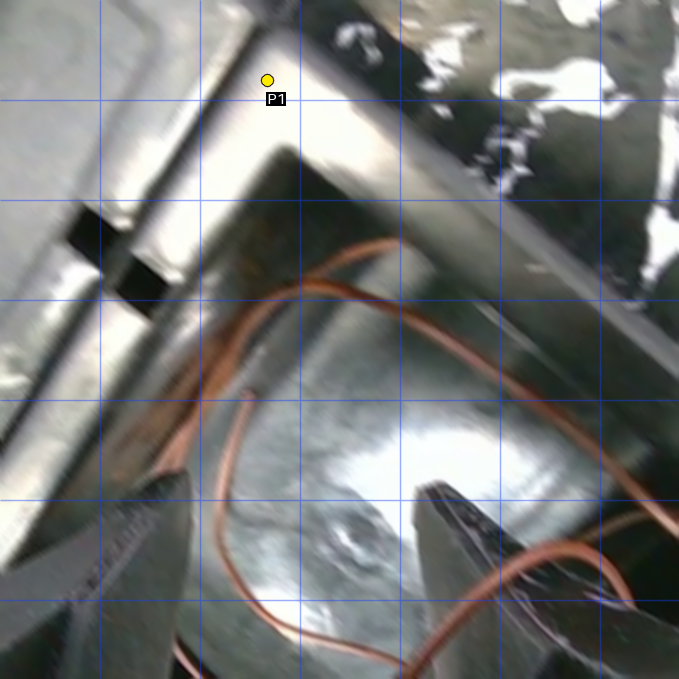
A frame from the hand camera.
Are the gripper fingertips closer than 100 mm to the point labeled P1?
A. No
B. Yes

B

